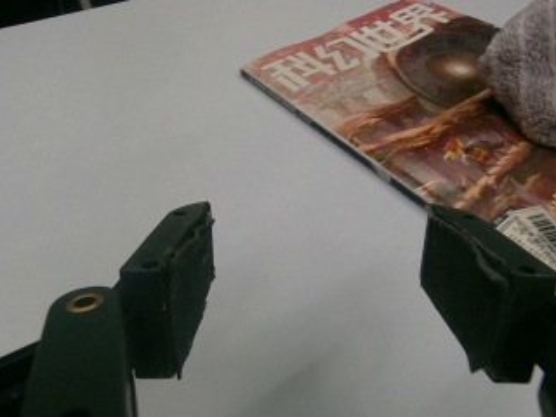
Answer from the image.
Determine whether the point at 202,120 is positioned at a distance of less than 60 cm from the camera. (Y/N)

Y

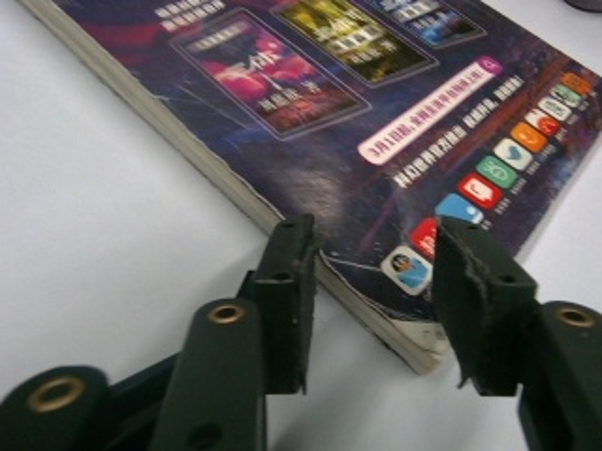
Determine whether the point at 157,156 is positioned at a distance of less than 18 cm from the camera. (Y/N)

Y

